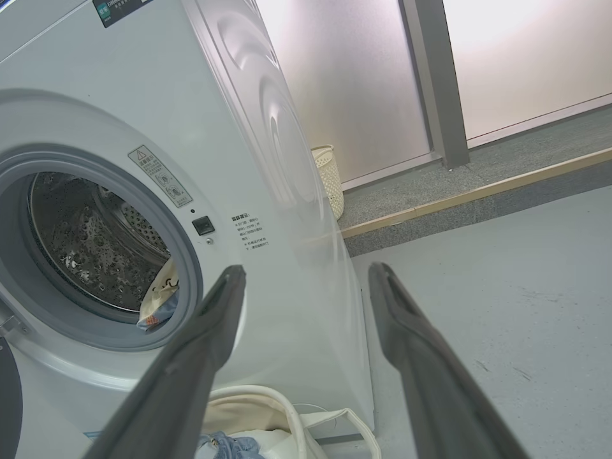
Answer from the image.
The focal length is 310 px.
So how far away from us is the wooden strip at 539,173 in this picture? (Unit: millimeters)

947

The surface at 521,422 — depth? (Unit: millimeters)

503

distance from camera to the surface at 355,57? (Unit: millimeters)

1205

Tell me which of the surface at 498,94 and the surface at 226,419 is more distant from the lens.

surface at 498,94

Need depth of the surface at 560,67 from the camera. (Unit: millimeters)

1131

